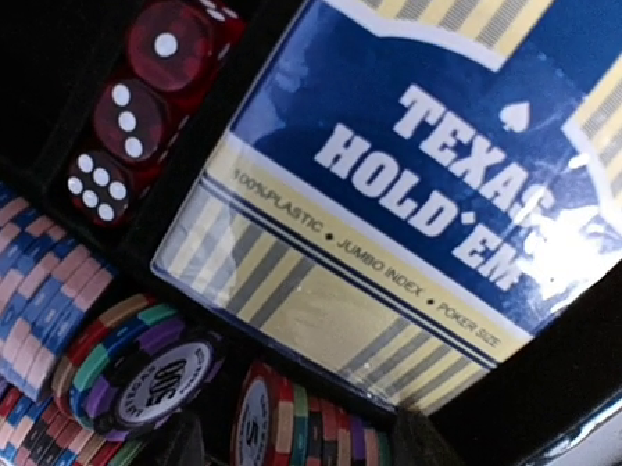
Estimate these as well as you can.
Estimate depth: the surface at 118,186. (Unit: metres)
Approximately 0.084 metres.
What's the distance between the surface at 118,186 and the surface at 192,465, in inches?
About 2.4 inches apart.
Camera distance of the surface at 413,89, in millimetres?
Its depth is about 62 millimetres.
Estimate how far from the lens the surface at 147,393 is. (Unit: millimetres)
About 97 millimetres from the camera.
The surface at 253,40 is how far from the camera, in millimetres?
The surface at 253,40 sits about 66 millimetres away.
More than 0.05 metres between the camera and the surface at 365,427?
yes
